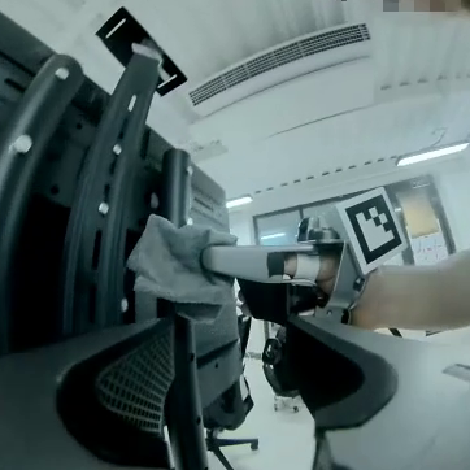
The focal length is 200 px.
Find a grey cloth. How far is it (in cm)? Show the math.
Position in the image: (164, 260)
Endpoints: (173, 302), (197, 226)
Span in the image = √((197 - 173)² + (302 - 226)²) = 80 px
True span ≈ 7.6 cm
Depth = focal length × true span / span in the image = 200 × 7.6 / 80 = 19.0 cm
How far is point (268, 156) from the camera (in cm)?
269.8
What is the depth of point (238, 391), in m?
0.976
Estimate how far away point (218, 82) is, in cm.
127.3
